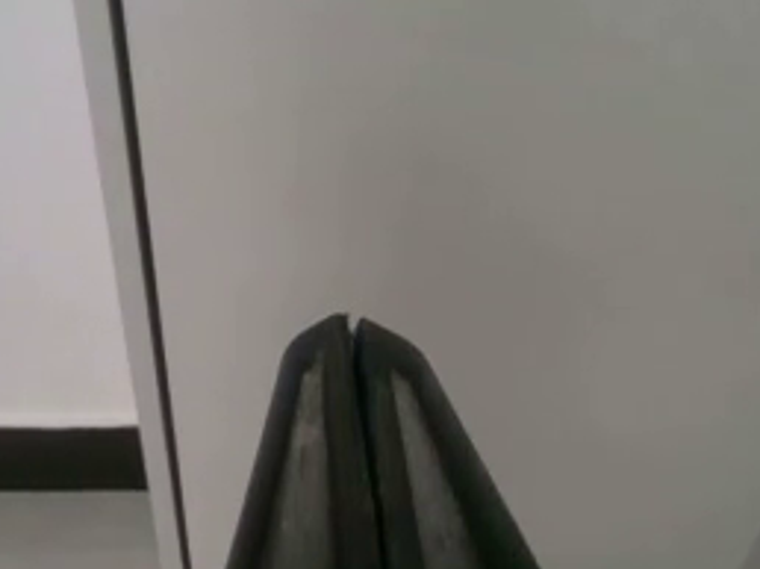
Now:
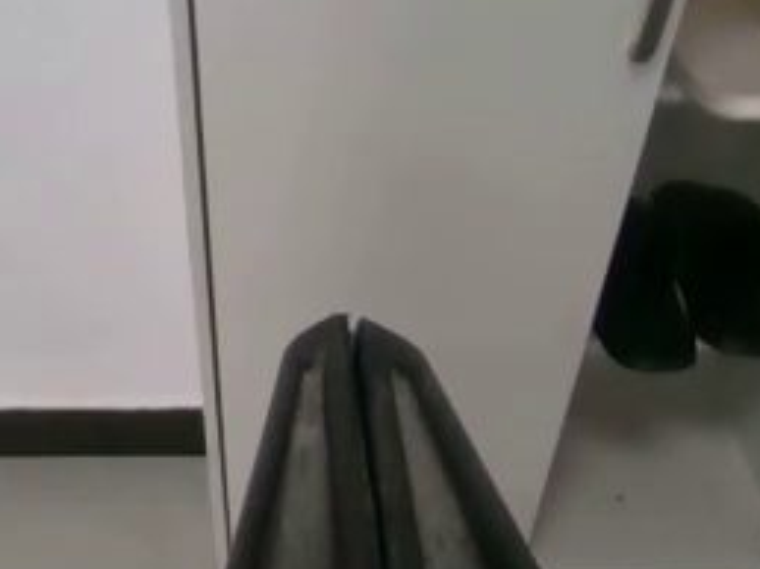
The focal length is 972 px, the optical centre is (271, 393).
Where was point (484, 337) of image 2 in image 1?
[670, 293]
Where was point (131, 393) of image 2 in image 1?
[64, 407]
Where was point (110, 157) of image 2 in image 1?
[3, 35]
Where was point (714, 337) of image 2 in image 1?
out of view
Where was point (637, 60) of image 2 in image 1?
out of view
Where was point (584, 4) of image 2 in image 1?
out of view
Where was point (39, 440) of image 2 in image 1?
out of view
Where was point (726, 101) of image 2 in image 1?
out of view
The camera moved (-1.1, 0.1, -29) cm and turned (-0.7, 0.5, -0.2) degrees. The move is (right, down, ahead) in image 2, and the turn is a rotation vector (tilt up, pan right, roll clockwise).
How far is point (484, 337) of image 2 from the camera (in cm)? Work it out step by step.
Same point in image 1: (670, 293)
Lens distortion: small
With the camera's turn undone = (670, 293) rotated by (0.7, -0.5, 0.2) degrees = (661, 283)
Disparity in x = 661 - 484 = 177 px
Pixels from centre = 661 - 271 = 390 px
Depth = (focal length × move right - pixels from centre × move ahead) / disparity = (972 × (-1.1) - 390 × (-29)) / 177 = (-1069.2 - (-11310)) / 177 = 10240.8 / 177 = 57.9 cm
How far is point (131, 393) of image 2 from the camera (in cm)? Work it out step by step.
Same point in image 1: (64, 407)
Lens distortion: small
With the camera's turn undone = (64, 407) rotated by (0.7, -0.5, 0.2) degrees = (55, 394)
Disparity in x = 55 - 131 = -76 px
Pixels from centre = 55 - 271 = -216 px
Depth = (focal length × move right - pixels from centre × move ahead) / disparity = (972 × (-1.1) - (-216) × (-29)) / (-76) = (-1069.2 - 6264) / (-76) = -7333.2 / (-76) = 96.5 cm
